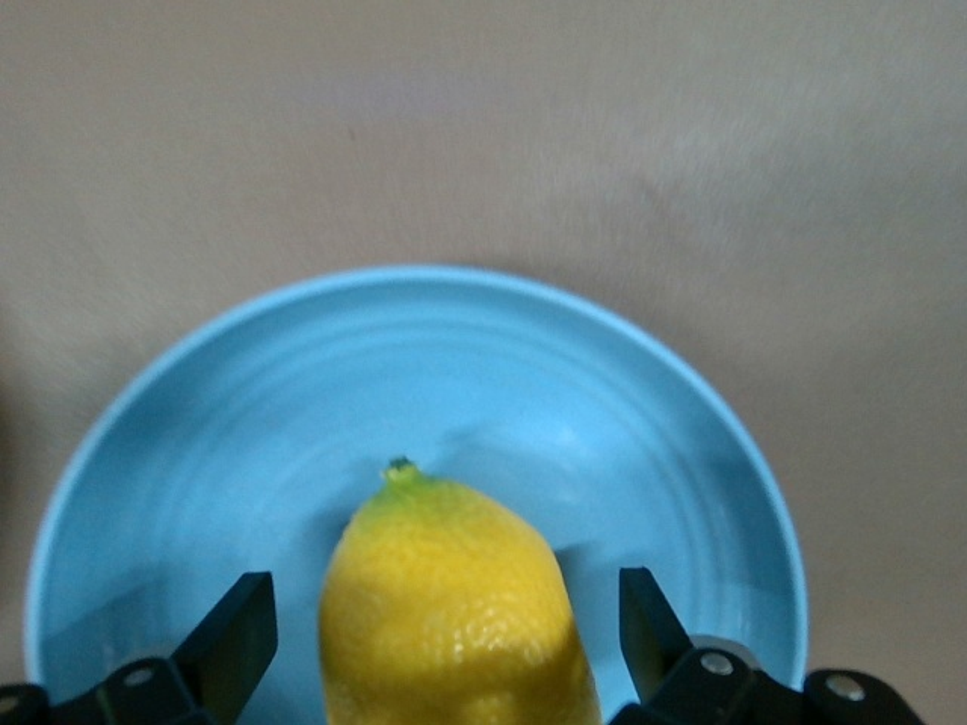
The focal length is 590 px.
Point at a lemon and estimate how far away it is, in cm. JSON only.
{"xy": [454, 620], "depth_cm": 12.2}
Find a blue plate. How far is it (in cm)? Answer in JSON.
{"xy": [454, 363], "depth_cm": 16.1}
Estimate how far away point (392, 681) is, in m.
0.119
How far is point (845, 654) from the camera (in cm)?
18.4
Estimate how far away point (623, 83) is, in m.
0.159
